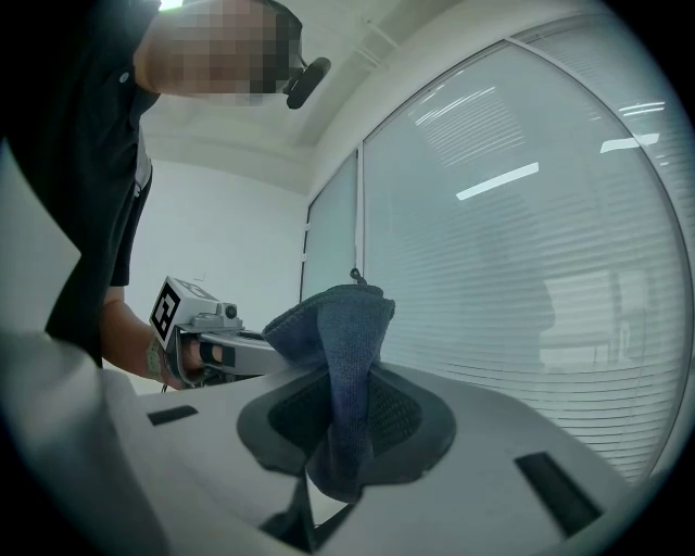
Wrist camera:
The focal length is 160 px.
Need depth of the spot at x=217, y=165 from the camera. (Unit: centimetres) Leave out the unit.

126.3

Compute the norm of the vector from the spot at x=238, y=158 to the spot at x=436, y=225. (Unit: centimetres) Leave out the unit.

214.3

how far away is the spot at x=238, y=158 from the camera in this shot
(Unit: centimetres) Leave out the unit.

141.0

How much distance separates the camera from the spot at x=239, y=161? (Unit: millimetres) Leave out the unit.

1416

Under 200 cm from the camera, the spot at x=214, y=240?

Yep

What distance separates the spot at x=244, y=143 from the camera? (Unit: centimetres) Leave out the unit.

146.1

